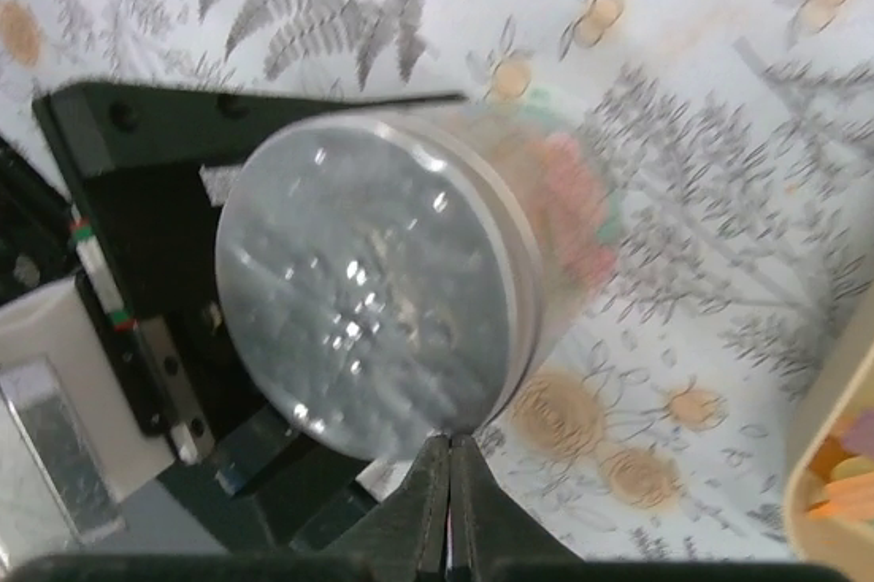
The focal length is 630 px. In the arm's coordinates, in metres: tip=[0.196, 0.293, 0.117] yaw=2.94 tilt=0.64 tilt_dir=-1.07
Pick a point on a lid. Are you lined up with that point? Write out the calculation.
Lid: at (367, 284)
Going straight down, the gripper lands at: (574, 324)
Error right in the picture ≈ -0.023 m
Error up in the picture ≈ 0.037 m
Picture right, in the arm's axes = (cos(yaw), sin(yaw)) = (cos(2.94), sin(2.94)) = (-0.980, 0.200)
Picture up, in the arm's axes = (-sin(yaw), cos(yaw)) = (-0.200, -0.980)
Move = error right × picture right + error up × picture up = -0.023 × (-0.980, 0.200) + 0.037 × (-0.200, -0.980) = (0.015, -0.041) m
Goal = tip + move = (0.196, 0.293) + (0.015, -0.041) = (0.211, 0.252) m
Length of the move = √(0.015² + (-0.041)²) = 0.044 m
Lined up (within 0.02 m)? 0.044 ≥ 0.02, so no
